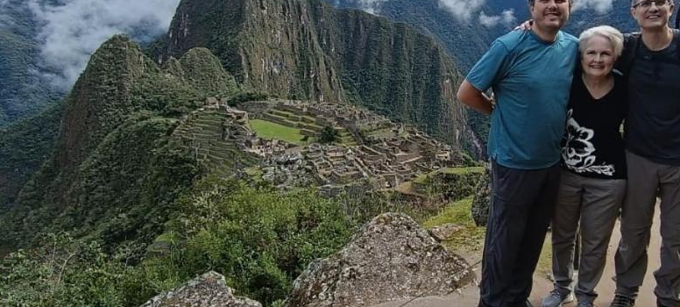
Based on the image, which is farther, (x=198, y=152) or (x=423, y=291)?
(x=198, y=152)

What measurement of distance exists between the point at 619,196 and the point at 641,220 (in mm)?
179

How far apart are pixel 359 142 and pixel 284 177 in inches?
950

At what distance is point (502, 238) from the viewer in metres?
2.53

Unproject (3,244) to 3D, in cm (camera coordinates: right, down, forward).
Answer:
(-2572, 693, 4325)

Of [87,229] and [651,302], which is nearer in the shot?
[651,302]

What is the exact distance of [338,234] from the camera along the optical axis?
4353mm

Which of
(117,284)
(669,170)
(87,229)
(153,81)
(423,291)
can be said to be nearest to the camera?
(669,170)

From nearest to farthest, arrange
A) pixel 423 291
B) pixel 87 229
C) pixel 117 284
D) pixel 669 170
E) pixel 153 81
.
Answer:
pixel 669 170
pixel 423 291
pixel 117 284
pixel 87 229
pixel 153 81

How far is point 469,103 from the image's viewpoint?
2583mm

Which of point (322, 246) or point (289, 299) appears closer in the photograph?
point (289, 299)

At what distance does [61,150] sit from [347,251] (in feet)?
217

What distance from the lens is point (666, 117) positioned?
232 centimetres

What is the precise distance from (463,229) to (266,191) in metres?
2.32

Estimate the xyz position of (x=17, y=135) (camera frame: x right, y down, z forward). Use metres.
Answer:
(-44.28, -2.63, 76.87)

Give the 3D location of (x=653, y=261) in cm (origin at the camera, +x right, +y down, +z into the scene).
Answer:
(211, 73, 333)

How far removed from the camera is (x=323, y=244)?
412 cm

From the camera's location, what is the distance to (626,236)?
8.35 ft

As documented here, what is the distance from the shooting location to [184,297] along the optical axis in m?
3.05

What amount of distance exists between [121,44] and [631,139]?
66.9 m

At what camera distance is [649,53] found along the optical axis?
2.31 meters

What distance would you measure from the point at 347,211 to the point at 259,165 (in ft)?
76.2

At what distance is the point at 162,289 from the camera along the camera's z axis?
11.8 feet
